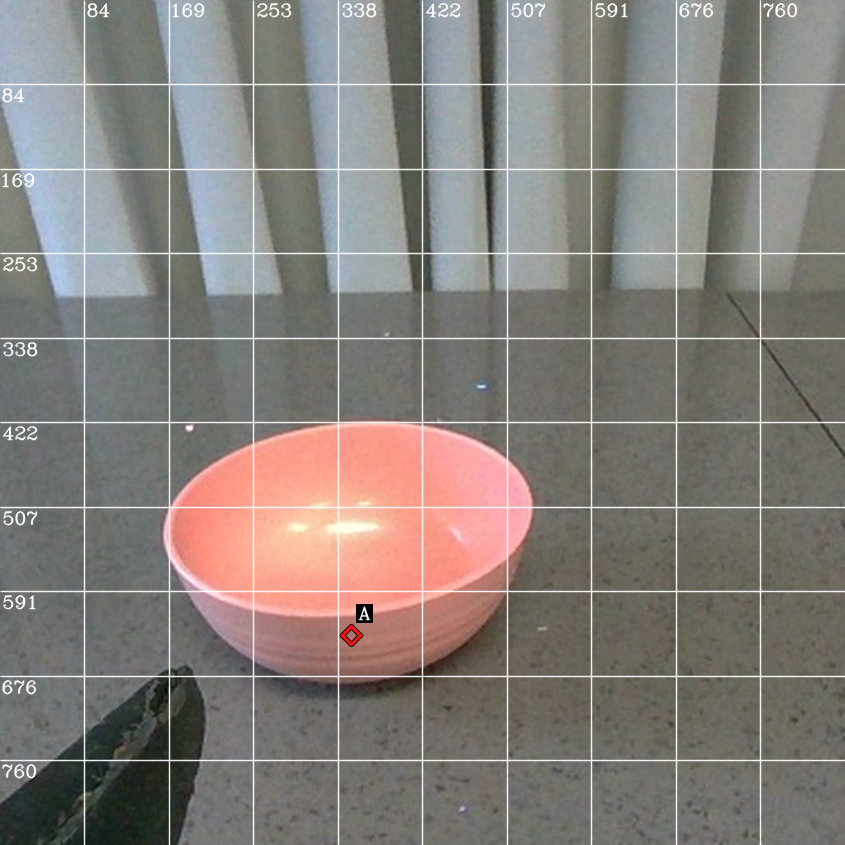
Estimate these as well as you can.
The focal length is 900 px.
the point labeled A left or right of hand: left
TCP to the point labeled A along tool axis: 14.6 cm
